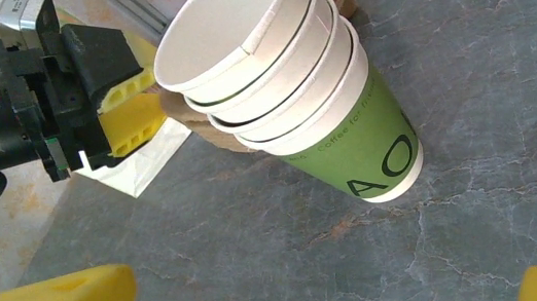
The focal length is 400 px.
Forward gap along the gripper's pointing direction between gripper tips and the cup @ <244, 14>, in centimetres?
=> 13.2 cm
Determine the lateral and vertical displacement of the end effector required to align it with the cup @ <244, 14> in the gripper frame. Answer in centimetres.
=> Left: 4.1 cm / up: 3.9 cm
